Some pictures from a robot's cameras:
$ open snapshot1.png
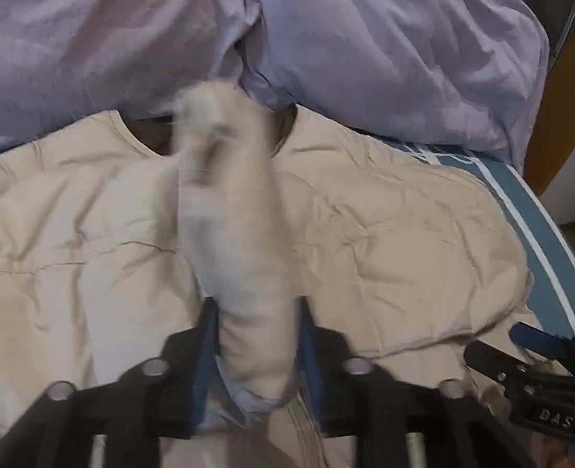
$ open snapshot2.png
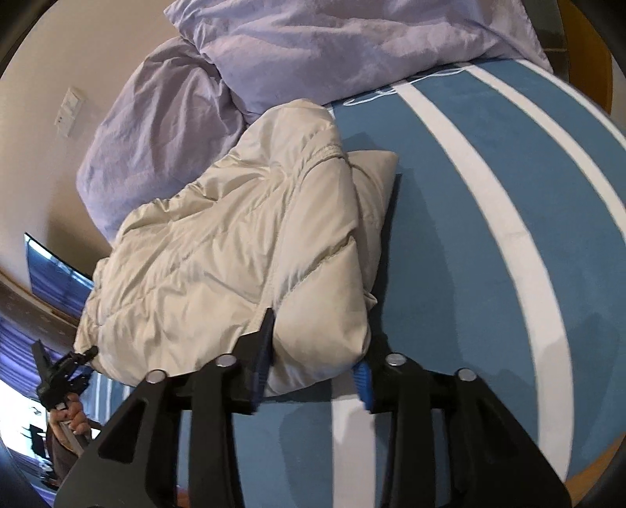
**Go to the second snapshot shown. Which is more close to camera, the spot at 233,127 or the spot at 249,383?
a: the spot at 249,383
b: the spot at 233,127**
a

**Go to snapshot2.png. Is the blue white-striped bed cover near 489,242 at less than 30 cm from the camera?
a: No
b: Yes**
b

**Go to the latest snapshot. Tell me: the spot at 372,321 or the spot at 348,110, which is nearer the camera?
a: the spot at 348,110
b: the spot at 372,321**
b

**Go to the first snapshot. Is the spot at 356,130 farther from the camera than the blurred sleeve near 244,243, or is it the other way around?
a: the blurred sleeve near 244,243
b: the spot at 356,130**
b

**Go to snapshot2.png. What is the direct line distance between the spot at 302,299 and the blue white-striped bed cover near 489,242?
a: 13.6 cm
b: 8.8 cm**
a

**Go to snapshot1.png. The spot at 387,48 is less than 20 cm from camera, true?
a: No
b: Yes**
a

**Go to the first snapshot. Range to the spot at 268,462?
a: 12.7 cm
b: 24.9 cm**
a

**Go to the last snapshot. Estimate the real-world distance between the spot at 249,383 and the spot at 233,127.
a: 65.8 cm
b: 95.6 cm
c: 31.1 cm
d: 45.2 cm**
d

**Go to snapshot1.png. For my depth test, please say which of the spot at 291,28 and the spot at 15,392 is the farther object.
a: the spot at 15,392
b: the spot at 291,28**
b

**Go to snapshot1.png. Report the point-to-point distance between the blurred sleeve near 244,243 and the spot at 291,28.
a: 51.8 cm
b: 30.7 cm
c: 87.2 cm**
b

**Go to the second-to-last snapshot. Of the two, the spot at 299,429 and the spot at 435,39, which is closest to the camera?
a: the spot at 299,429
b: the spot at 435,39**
a

